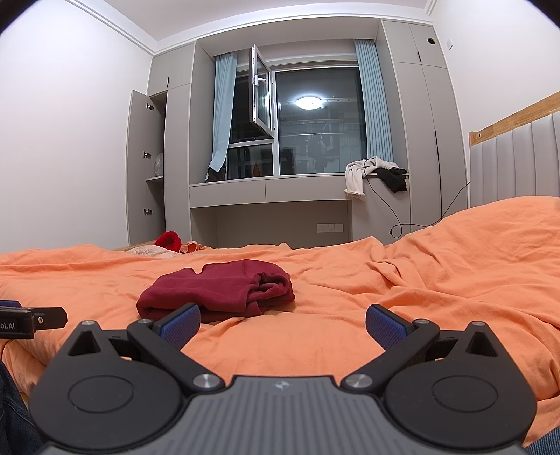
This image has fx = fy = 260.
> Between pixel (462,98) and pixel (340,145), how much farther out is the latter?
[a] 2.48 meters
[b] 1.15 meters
[b]
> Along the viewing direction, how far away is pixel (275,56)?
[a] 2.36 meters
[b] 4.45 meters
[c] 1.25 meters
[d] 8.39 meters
[a]
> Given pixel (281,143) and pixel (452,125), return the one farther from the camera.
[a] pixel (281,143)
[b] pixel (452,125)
[a]
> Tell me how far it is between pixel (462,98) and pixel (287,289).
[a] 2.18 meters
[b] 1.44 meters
[a]
